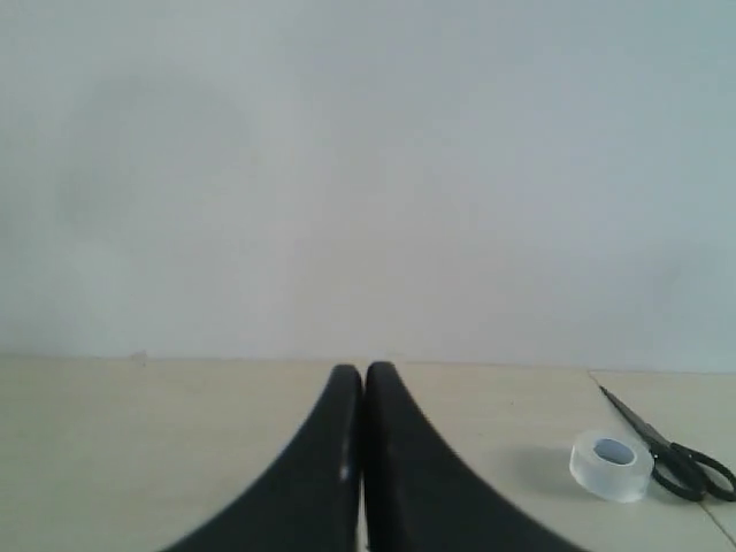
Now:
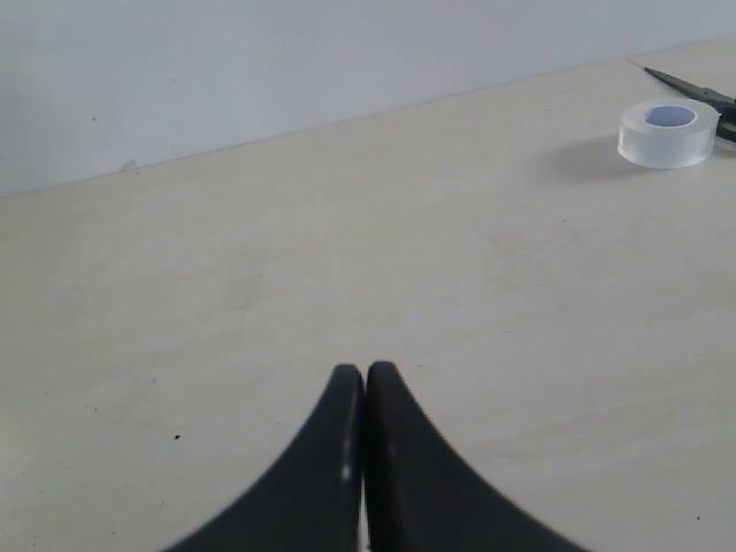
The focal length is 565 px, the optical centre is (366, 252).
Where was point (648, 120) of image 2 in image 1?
[595, 449]
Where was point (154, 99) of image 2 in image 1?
[185, 307]
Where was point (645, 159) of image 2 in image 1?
[590, 484]
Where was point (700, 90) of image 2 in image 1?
[644, 425]
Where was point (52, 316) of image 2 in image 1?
[35, 506]
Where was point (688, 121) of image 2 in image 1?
[628, 461]
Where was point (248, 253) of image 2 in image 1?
[231, 485]
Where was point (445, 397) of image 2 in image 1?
out of view
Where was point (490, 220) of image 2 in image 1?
hidden
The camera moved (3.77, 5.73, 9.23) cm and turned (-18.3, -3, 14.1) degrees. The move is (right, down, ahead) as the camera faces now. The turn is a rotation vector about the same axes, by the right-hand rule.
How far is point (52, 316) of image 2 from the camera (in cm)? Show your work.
In image 1: (35, 506)
Lens distortion: small
Without the rotation = (35, 506) rotated by (18.3, 3, -14.1) degrees = (145, 367)
Shift in x = 145 - 52 = 93 px
Pixels from centre = 145 - 366 = -221 px
Depth = (focal length · move right - pixels from centre · move ahead) / shift = (565 · 3.77 - (-221) · 9.23) / 93 = (2130.05 - (-2039.83)) / 93 = 4169.88 / 93 = 44.8 cm
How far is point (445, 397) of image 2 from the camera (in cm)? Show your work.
In image 1: out of view, so can't triangulate
Depth ≈ 31.8 cm
